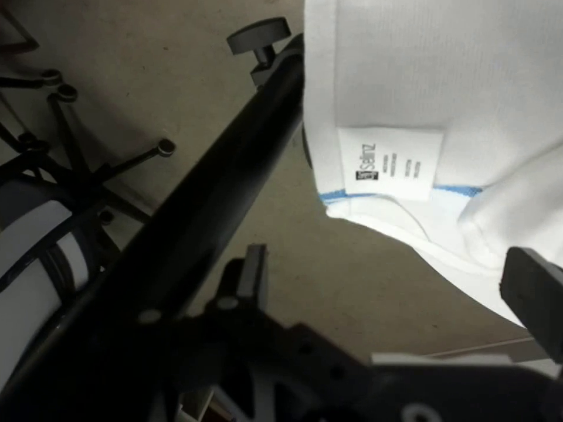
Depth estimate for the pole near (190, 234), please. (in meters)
approximately 0.148 m
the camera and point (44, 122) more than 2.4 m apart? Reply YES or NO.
NO
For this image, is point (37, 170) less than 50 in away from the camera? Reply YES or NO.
NO
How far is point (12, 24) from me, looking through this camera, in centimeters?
approximately 141.8 cm
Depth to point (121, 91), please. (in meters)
approximately 1.533 m
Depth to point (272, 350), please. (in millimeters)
approximately 91 mm
